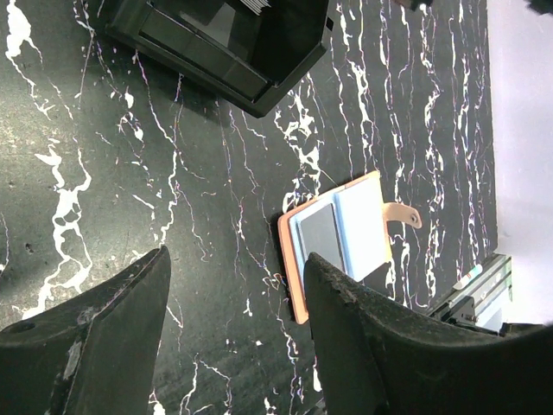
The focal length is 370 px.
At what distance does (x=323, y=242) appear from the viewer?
0.357 meters

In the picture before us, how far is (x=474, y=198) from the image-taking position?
0.651m

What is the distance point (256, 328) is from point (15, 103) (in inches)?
9.39

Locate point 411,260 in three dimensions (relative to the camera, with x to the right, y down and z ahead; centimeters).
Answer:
(17.4, 6.9, 50.4)

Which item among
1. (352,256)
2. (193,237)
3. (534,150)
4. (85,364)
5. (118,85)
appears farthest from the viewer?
(534,150)

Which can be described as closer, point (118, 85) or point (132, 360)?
point (132, 360)

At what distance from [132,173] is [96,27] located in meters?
0.090

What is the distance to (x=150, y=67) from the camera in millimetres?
242

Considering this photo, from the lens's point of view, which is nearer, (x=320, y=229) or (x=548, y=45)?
(x=320, y=229)

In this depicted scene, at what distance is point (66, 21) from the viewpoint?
0.670ft

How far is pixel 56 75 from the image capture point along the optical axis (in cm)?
20.1

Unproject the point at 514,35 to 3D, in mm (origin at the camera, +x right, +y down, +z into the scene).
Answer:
(402, -293, 674)

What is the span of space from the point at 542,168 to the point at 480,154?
123 millimetres

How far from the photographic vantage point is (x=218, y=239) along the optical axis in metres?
0.285

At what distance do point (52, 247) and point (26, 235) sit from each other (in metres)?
0.015

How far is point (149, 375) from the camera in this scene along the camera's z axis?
116 mm

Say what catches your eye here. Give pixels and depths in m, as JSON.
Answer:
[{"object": "dark grey card", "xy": [320, 237], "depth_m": 0.354}, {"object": "marbled table", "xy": [9, 174], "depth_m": 0.186}, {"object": "pale blue card", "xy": [362, 229], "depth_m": 0.399}]

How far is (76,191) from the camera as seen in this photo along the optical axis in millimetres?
211
